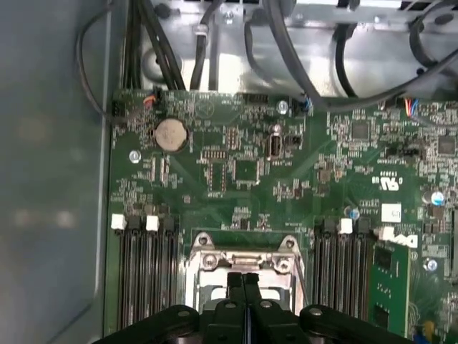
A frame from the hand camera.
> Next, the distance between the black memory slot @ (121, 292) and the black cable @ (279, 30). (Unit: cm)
About 17.5 centimetres.
